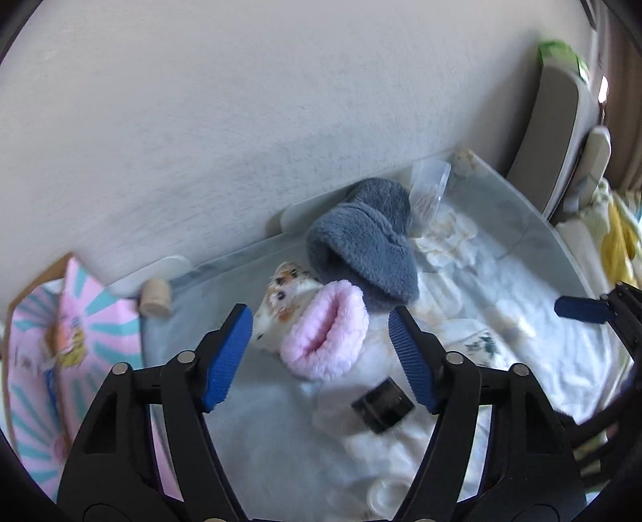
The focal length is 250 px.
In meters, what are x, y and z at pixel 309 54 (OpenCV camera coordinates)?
(-0.009, -0.185, 0.162)

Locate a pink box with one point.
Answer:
(76, 341)

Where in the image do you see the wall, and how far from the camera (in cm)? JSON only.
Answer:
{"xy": [240, 100], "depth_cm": 17.1}

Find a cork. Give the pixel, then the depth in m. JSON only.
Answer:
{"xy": [154, 297], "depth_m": 0.234}

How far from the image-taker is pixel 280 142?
22.2cm

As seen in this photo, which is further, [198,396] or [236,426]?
[236,426]

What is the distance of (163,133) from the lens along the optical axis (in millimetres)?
156

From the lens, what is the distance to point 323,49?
0.534ft

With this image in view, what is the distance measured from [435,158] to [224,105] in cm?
30.8

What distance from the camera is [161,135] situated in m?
0.156

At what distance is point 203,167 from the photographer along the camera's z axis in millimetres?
201

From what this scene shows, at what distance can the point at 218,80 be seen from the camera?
0.148 metres

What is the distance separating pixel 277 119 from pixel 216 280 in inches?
7.52

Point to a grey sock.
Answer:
(362, 245)

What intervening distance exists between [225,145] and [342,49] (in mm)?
145

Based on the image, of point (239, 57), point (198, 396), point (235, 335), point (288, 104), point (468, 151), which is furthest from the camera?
point (468, 151)

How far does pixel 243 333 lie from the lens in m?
0.104

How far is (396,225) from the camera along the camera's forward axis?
0.908 feet

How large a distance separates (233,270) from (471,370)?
26.7 centimetres

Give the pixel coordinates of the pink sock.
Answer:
(325, 336)

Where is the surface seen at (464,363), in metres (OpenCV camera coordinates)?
(0.052, 0.036, 0.072)

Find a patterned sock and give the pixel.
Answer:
(281, 305)

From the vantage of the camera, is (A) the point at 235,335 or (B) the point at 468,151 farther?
(B) the point at 468,151
